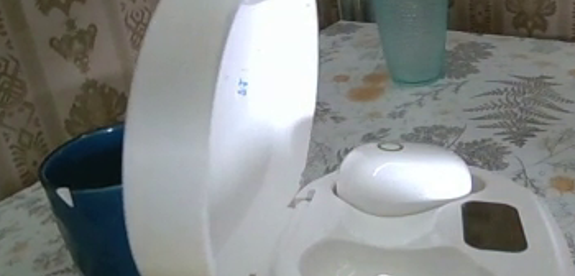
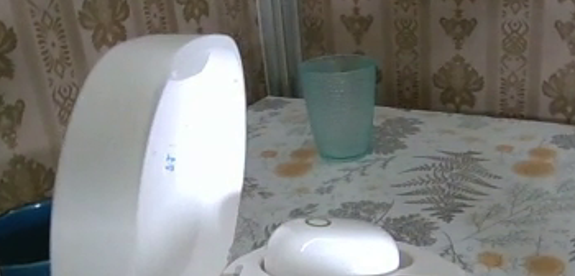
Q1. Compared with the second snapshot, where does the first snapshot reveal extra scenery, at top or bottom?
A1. bottom

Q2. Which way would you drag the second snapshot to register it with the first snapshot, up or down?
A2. up

